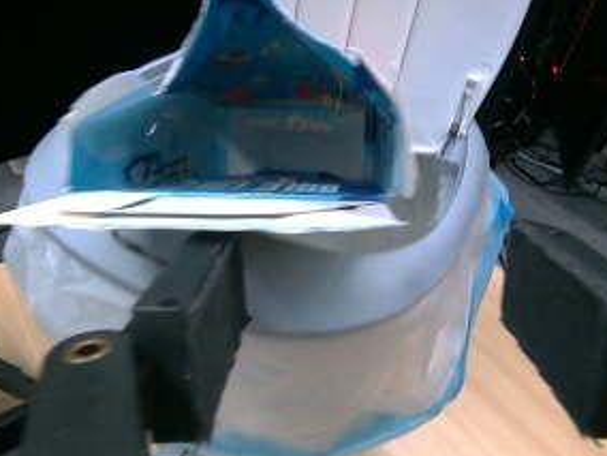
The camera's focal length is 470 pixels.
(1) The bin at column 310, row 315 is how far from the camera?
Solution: Its depth is about 150 millimeters.
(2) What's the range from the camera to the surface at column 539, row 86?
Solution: Looks like 1821 millimeters.
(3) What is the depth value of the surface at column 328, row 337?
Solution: Depth: 152 millimeters.
